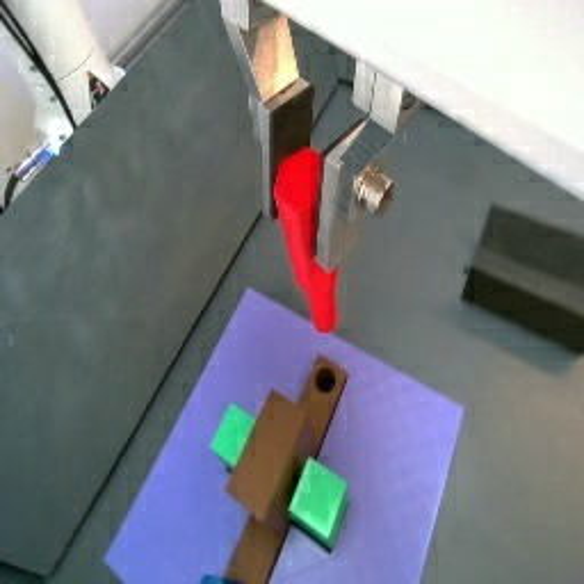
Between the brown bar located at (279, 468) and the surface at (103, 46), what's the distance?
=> 89.8 centimetres
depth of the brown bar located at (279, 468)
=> 23.3 centimetres
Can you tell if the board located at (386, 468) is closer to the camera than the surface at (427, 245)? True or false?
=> True
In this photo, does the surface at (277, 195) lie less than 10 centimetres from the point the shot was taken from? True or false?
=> False
